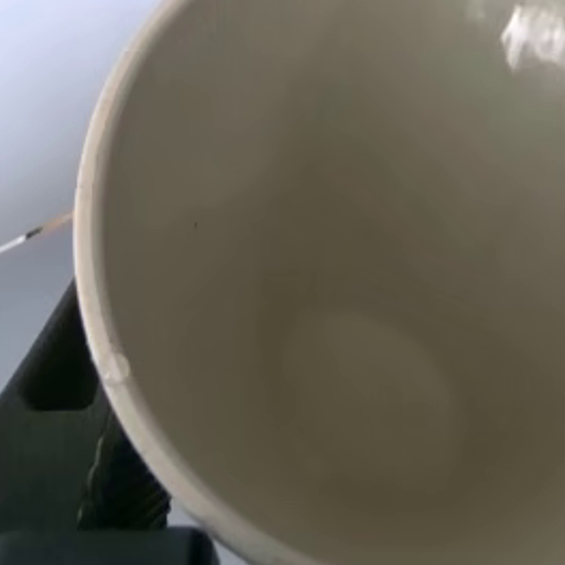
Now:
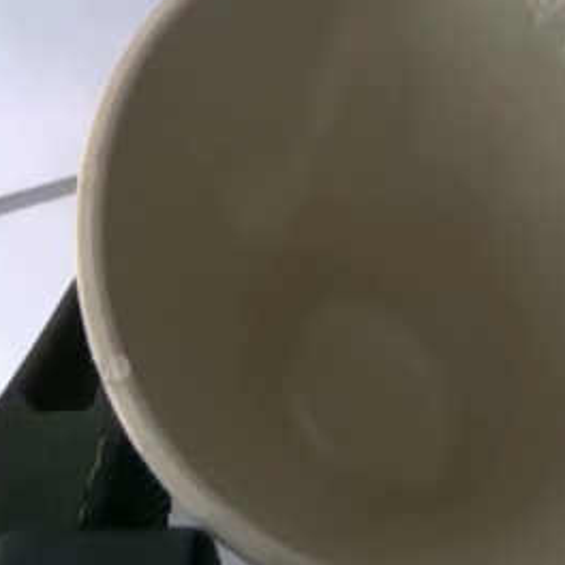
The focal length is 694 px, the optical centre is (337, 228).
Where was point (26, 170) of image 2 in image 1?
out of view
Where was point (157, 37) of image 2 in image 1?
moved
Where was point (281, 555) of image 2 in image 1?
on the gripper
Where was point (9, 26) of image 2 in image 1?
out of view
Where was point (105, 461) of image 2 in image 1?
on the gripper
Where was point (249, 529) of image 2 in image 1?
on the gripper
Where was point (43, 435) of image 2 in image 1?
on the gripper
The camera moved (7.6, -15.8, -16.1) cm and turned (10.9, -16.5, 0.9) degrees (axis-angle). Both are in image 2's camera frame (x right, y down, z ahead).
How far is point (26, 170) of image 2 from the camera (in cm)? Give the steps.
Match in image 1: out of view, so can't triangulate
Depth by eye ≈ 28.9 cm
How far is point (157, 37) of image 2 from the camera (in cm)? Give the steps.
Match in image 1: it moved, so can't triangulate
Depth by eye ≈ 8.1 cm
